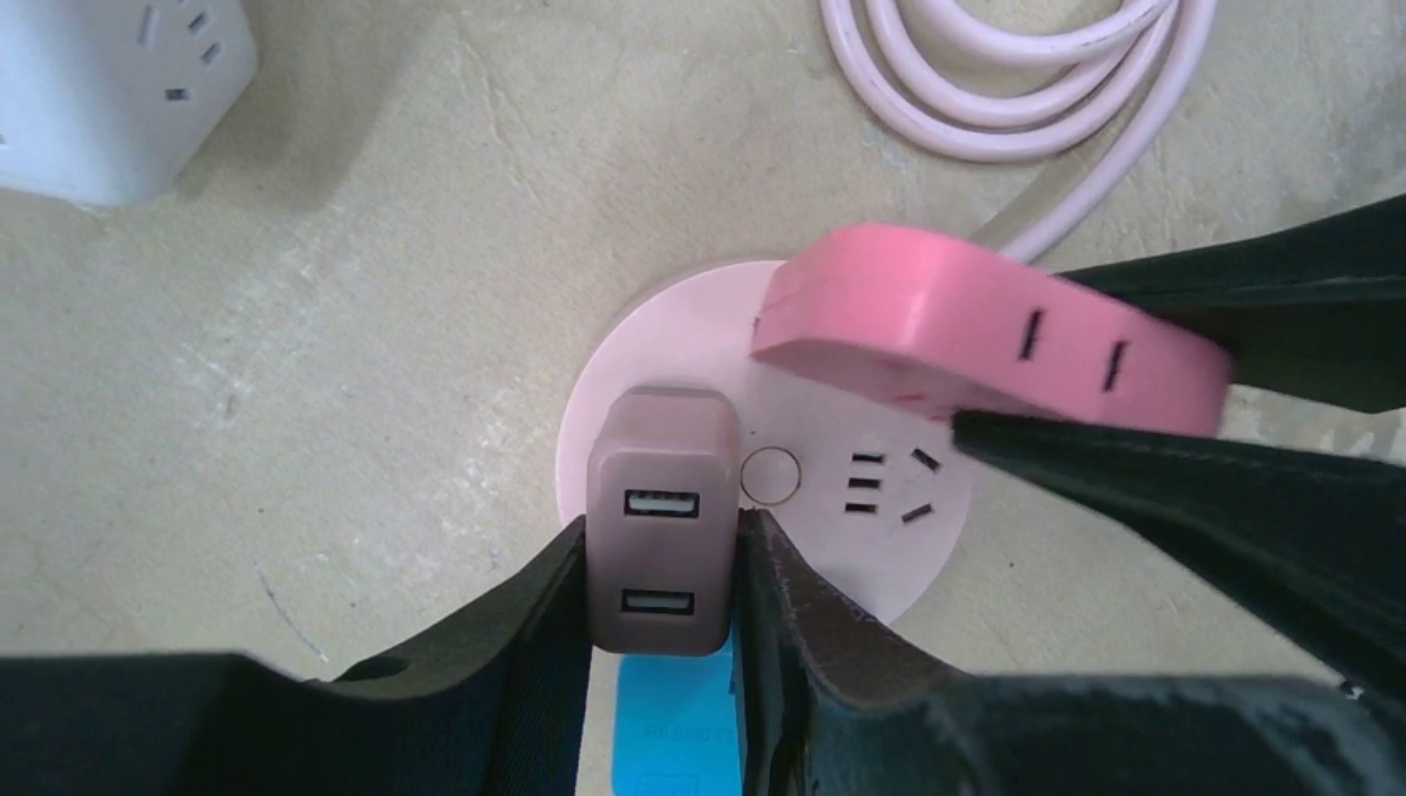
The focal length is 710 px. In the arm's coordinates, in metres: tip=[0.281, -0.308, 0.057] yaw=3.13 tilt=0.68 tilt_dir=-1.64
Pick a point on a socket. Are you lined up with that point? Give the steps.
Socket: pixel (125, 70)
Spot straight below the gripper: (675, 521)
Error right in the picture ≈ -0.095 m
Error up in the picture ≈ 0.084 m
Picture right, in the arm's axes = (cos(yaw), sin(yaw)) = (cos(3.13), sin(3.13)) = (-1.000, 0.012)
Picture up, in the arm's axes = (-sin(yaw), cos(yaw)) = (-0.012, -1.000)
Move = error right * picture right + error up * picture up = -0.095 * (-1.000, 0.012) + 0.084 * (-0.012, -1.000) = (0.094, -0.085) m
Target = tip + move = (0.281, -0.308) + (0.094, -0.085) = (0.375, -0.393) m
Distance to move = sqrt(0.094^2 + (-0.085)^2) = 0.127 m
Lined up (within 0.02 m)? 0.127 >= 0.02, so no
